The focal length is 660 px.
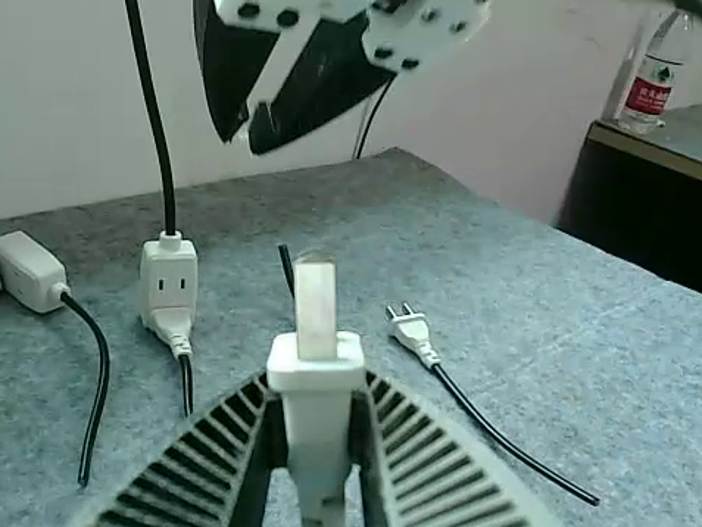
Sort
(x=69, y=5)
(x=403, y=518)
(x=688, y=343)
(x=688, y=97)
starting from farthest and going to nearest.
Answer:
(x=688, y=97)
(x=688, y=343)
(x=69, y=5)
(x=403, y=518)

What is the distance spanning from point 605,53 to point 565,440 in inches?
31.61

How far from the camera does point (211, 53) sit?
7.43 inches

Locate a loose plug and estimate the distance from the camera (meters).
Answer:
[414,329], 0.419 meters

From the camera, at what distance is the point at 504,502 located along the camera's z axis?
0.293ft

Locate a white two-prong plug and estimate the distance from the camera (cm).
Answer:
[314, 367], 11.4 cm

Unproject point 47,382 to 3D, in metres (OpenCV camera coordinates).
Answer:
(-0.148, 0.058, 0.321)

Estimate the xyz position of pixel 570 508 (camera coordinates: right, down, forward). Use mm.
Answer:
(105, 118, 321)

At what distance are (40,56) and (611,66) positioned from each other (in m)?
0.879

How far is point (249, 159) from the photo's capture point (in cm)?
60.3

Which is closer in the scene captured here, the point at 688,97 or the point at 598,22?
the point at 598,22

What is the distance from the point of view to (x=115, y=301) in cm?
39.4

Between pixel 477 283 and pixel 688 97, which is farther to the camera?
pixel 688 97

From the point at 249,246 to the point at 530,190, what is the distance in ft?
2.219

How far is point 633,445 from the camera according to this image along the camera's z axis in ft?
1.230

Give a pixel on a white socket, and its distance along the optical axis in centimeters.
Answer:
[168, 278], 36.5 centimeters

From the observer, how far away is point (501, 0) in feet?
2.496

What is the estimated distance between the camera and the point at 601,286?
558 mm

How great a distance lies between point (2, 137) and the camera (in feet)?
1.409

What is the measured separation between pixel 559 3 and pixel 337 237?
20.32 inches
